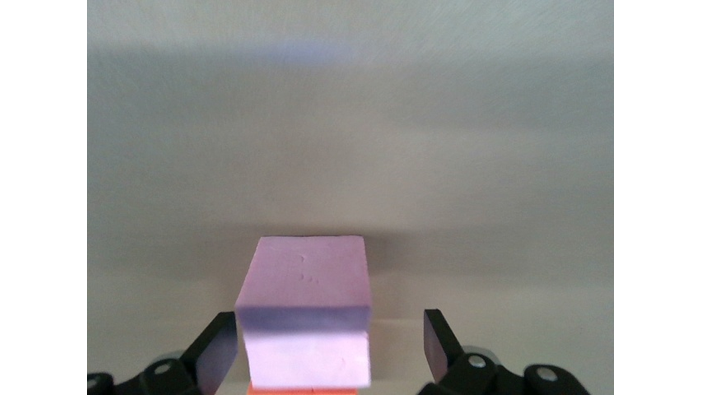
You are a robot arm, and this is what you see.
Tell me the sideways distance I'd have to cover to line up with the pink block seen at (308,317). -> 0.9 centimetres to the left
